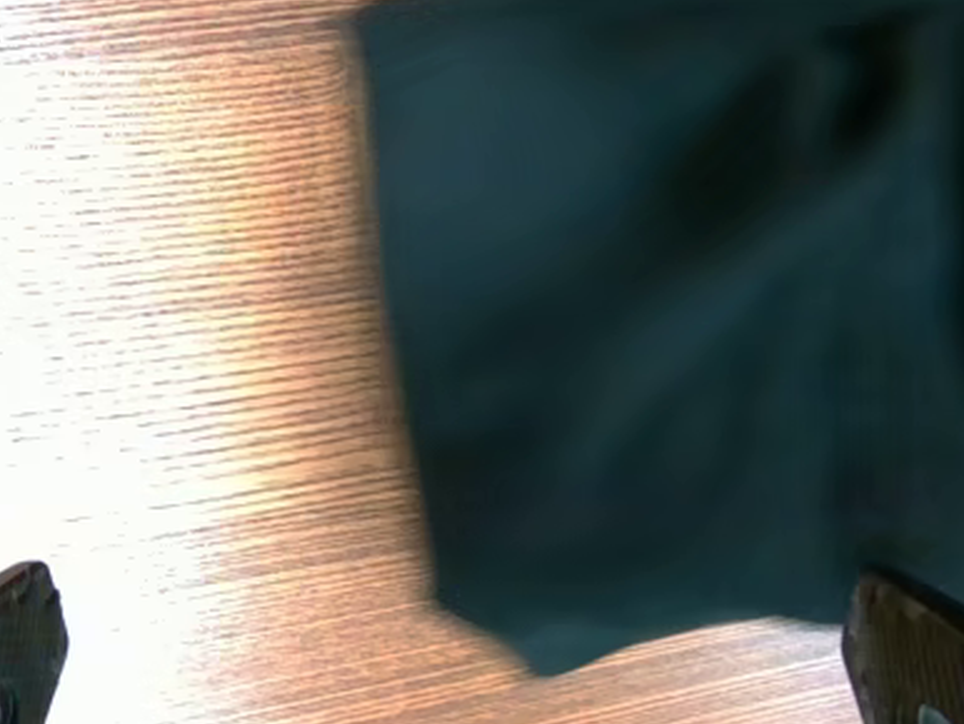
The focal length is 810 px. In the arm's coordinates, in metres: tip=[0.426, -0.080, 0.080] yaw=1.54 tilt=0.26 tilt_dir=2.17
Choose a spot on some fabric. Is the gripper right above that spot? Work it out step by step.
Fabric: pixel (817, 153)
Spot straight below the gripper: (369, 346)
Gap right in the image ≈ 0.108 m
Gap up in the image ≈ 0.041 m
Image right, in the arm's axes = (cos(yaw), sin(yaw)) = (cos(1.54), sin(1.54)) = (0.031, 1.000)
Image up, in the arm's axes = (-sin(yaw), cos(yaw)) = (-1.000, 0.031)
Move = gap right × image right + gap up × image up = 0.108 × (0.031, 1.000) + 0.041 × (-1.000, 0.031) = (-0.038, 0.109) m
Target = tip + move = (0.426, -0.080) + (-0.038, 0.109) = (0.388, 0.029) m
Length of the move = √((-0.038)² + 0.109²) = 0.115 m
Lined up (within 0.02 m)? 0.115 ≥ 0.02, so no
